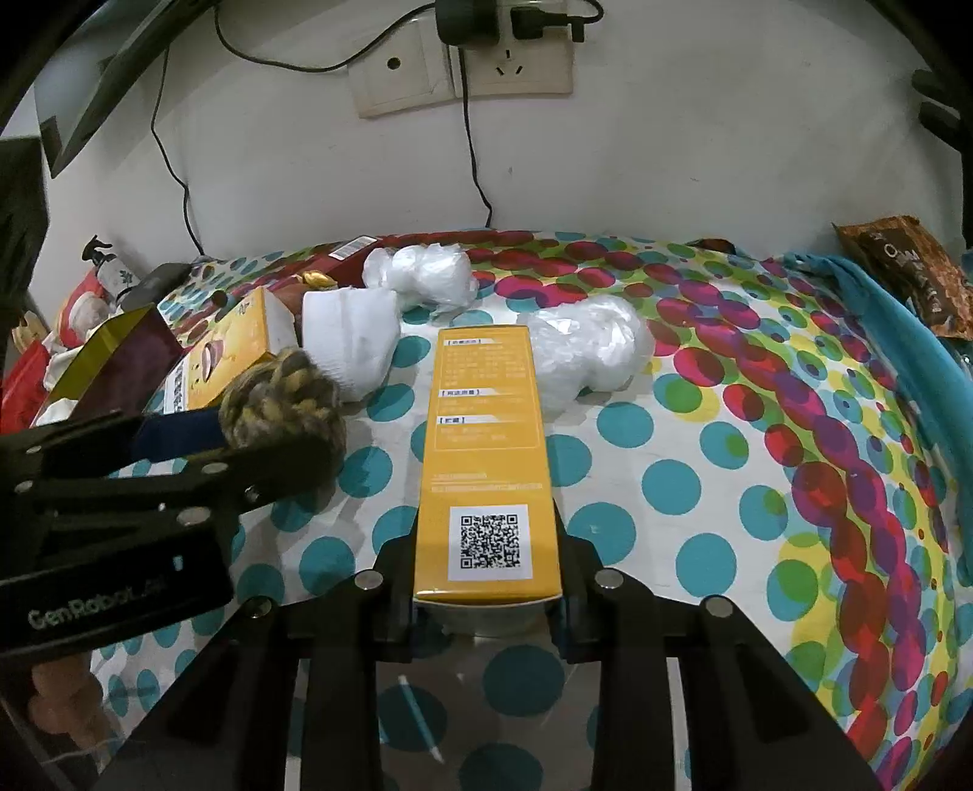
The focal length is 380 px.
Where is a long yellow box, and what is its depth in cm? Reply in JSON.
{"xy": [488, 533], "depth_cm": 7.7}
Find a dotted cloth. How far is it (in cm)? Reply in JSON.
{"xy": [765, 468], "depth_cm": 12.6}
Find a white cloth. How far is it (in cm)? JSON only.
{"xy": [349, 328], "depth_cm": 15.7}
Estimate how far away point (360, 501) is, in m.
0.143
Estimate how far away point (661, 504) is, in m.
0.126
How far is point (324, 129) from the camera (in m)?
0.237
